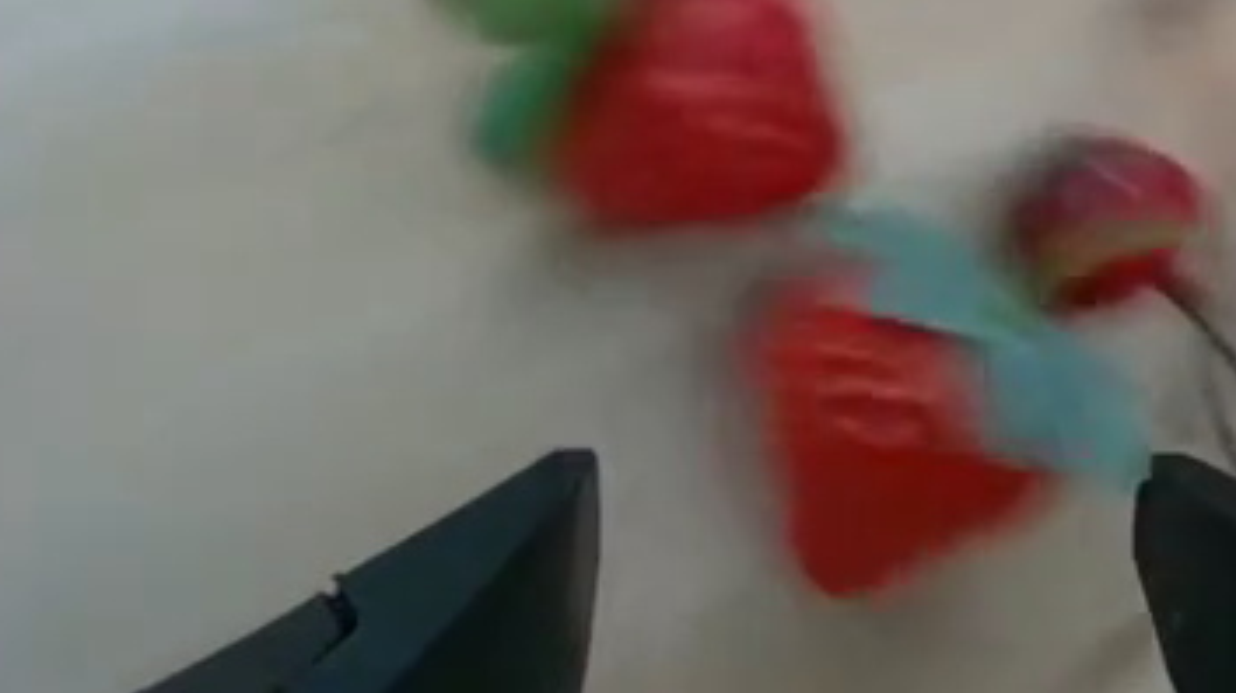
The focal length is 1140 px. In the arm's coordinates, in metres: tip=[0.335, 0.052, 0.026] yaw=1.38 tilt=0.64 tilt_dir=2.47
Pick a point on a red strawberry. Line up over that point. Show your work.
Red strawberry: at (894, 484)
Where the gripper would land: (874, 498)
Offset right in the picture ≈ 0.002 m
Offset up in the picture ≈ 0.001 m
Picture right, in the arm's axes = (cos(yaw), sin(yaw)) = (cos(1.38), sin(1.38)) = (0.190, 0.982)
Picture up, in the arm's axes = (-sin(yaw), cos(yaw)) = (-0.982, 0.190)
Move = offset right × picture right + offset up × picture up = 0.002 × (0.190, 0.982) + 0.001 × (-0.982, 0.190) = (-0.001, 0.002) m
New position = tip + move = (0.335, 0.052) + (-0.001, 0.002) = (0.334, 0.054) m
Length of the move = √((-0.001)² + 0.002²) = 0.002 m
Lined up before the move (within 0.02 m)? 0.002 < 0.02, so yes
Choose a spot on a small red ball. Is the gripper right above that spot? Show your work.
Small red ball: at (1104, 201)
Where the gripper would land: (874, 498)
Offset right in the picture ≈ 0.028 m
Offset up in the picture ≈ 0.032 m
Picture right, in the arm's axes = (cos(yaw), sin(yaw)) = (cos(1.38), sin(1.38)) = (0.190, 0.982)
Picture up, in the arm's axes = (-sin(yaw), cos(yaw)) = (-0.982, 0.190)
Move = offset right × picture right + offset up × picture up = 0.028 × (0.190, 0.982) + 0.032 × (-0.982, 0.190) = (-0.026, 0.034) m
New position = tip + move = (0.335, 0.052) + (-0.026, 0.034) = (0.309, 0.086) m
Length of the move = √((-0.026)² + 0.034²) = 0.043 m
Lined up (within 0.02 m)? 0.043 ≥ 0.02, so no
